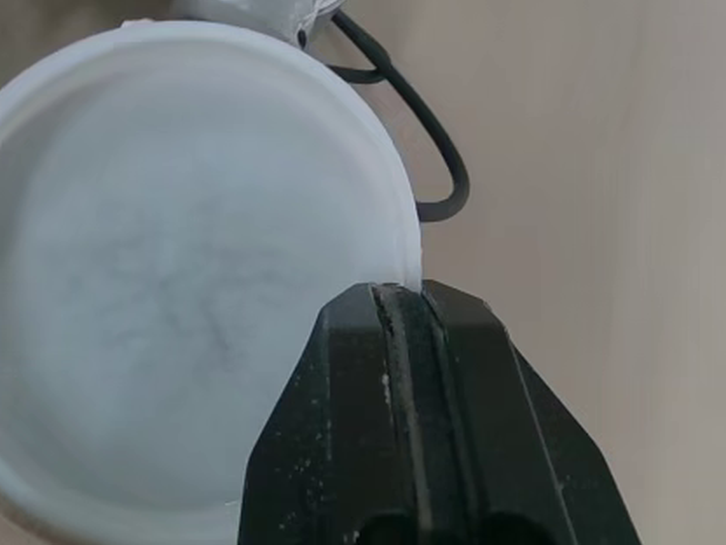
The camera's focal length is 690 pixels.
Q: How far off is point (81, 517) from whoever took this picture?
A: 8.4 centimeters
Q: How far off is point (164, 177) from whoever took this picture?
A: 10.6 centimeters
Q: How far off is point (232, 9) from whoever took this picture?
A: 19.7 centimeters
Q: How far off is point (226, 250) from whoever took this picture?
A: 11.0 centimeters
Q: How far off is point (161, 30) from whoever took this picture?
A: 9.5 centimeters
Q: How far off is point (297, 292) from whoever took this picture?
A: 11.1 centimeters
